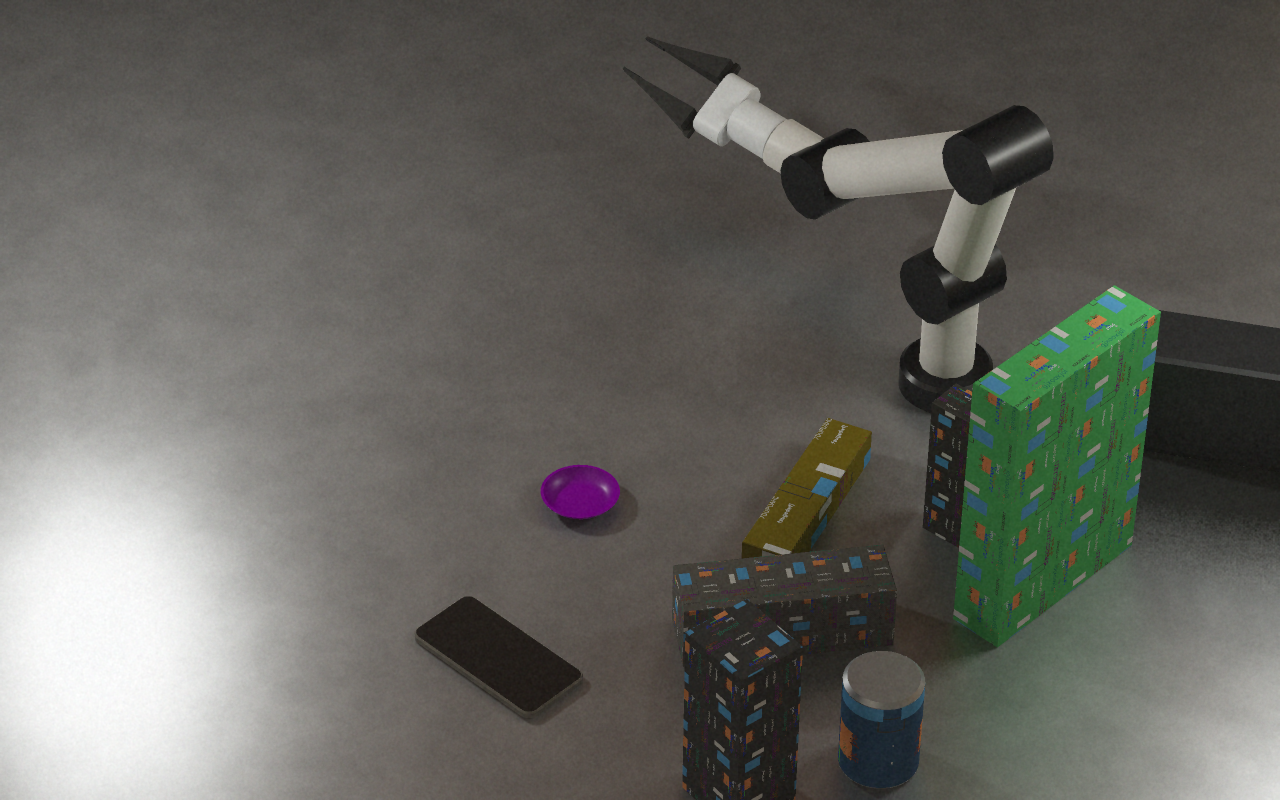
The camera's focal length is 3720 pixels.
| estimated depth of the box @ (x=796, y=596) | 3.47 meters |
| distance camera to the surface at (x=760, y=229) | 4.01 meters |
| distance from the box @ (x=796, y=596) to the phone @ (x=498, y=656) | 0.29 meters |
